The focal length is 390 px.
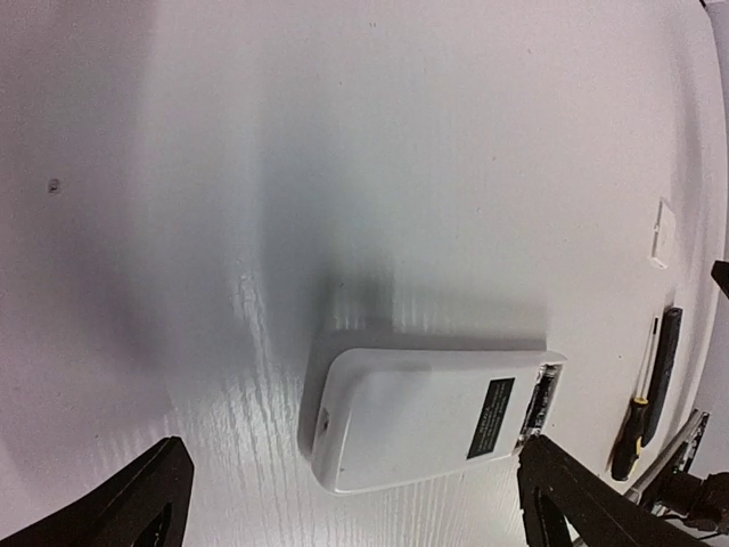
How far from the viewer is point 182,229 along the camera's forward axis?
0.103 metres

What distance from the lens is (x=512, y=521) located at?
0.694ft

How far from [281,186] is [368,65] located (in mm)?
52

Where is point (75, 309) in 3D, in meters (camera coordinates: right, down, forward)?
(-0.079, 0.012, 0.091)

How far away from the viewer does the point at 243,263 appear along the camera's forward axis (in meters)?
0.113

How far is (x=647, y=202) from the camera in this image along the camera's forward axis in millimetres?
234

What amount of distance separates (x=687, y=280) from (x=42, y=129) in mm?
514

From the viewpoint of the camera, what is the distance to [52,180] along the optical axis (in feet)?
0.274

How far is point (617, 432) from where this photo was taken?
27.5 cm

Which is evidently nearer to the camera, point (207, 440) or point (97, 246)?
point (97, 246)

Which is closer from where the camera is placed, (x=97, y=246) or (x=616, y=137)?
(x=97, y=246)

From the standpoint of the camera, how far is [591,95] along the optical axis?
184 millimetres

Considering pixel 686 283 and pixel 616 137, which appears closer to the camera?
pixel 616 137

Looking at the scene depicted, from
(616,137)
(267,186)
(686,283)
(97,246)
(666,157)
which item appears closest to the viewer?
(97,246)

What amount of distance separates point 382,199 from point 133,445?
0.117m

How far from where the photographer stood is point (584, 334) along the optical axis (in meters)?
0.207

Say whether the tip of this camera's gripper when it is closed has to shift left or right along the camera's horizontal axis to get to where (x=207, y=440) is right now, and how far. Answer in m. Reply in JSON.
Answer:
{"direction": "left", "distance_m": 0.048}

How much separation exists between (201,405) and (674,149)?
1.329ft

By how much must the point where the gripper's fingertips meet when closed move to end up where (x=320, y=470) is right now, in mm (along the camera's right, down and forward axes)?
(-11, 16, 26)

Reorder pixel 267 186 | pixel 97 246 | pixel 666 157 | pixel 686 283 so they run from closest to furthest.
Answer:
pixel 97 246
pixel 267 186
pixel 666 157
pixel 686 283

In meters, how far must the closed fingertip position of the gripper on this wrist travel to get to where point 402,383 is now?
0.038

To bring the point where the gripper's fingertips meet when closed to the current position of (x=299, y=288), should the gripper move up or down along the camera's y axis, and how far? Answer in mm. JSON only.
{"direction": "up", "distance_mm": 46}

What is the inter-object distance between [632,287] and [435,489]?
0.665ft

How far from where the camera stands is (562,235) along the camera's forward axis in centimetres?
18.1

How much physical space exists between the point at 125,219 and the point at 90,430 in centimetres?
6.8

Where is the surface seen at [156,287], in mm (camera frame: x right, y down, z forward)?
(-56, 6, 102)

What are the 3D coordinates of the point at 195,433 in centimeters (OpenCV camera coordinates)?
(-5.2, 5.4, 11.2)
